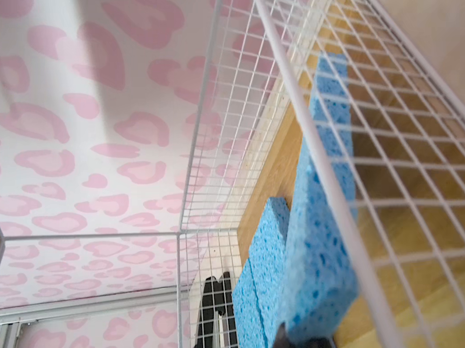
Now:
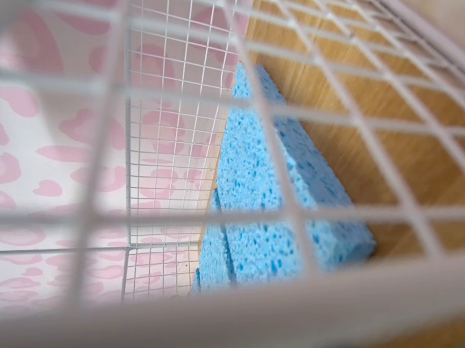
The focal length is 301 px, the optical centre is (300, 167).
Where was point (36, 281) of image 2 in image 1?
[72, 266]
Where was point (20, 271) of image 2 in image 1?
[60, 255]
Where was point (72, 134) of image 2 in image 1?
[124, 133]
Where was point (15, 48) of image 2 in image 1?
[87, 61]
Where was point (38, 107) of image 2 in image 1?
[98, 110]
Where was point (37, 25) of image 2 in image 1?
[109, 42]
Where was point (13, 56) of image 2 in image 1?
[84, 67]
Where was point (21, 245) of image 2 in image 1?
[64, 232]
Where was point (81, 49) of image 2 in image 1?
[142, 61]
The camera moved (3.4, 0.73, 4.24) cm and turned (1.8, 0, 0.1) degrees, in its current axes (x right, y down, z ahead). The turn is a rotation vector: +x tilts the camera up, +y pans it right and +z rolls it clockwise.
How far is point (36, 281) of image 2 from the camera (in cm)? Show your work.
Match in image 1: (72, 266)
Lens distortion: small, but non-square pixels can throw off triangulation
Depth ~ 57.7 cm
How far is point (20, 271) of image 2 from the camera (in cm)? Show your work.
Match in image 1: (60, 255)
Lens distortion: small, but non-square pixels can throw off triangulation
Depth ~ 53.5 cm
